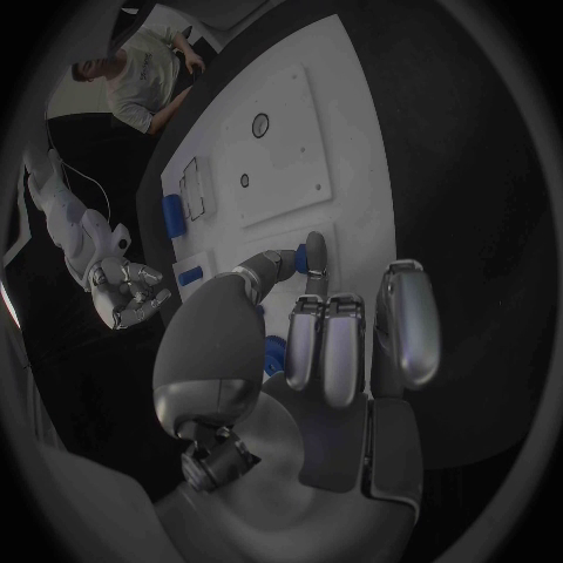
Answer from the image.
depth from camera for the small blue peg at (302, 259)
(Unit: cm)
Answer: approximately 13.3 cm
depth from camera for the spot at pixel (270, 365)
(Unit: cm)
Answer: approximately 20.4 cm
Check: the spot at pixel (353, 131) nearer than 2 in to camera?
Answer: no
